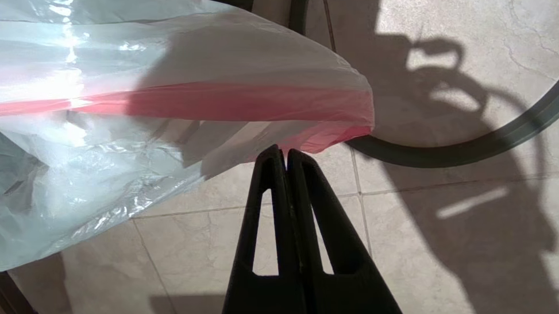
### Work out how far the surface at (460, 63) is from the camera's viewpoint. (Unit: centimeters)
33.4cm.

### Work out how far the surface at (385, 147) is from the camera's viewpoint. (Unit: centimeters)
37.5cm.

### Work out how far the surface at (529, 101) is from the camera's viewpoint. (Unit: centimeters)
33.5cm.

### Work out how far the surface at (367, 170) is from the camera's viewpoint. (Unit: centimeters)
39.2cm.

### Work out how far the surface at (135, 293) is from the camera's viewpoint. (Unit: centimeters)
55.7cm.

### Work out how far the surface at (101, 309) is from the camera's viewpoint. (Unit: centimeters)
59.3cm.

